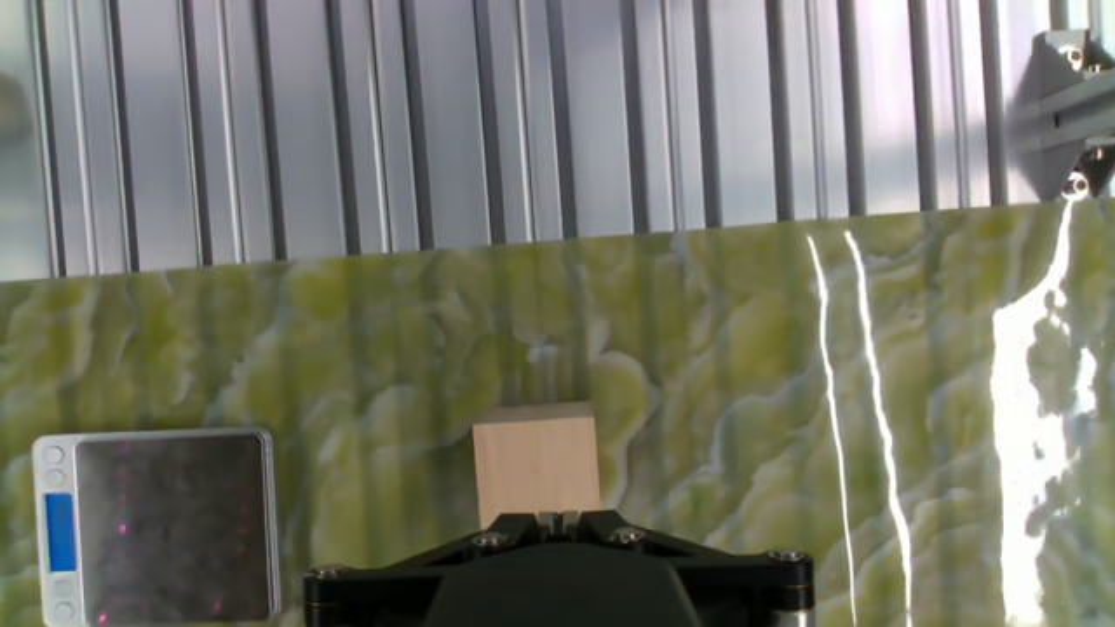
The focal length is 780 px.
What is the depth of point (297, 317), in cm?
43.2
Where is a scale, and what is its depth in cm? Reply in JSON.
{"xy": [161, 526], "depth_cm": 41.9}
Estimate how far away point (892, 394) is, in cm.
44.1
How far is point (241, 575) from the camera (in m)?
0.42
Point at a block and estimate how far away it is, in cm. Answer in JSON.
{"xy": [535, 462], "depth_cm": 38.0}
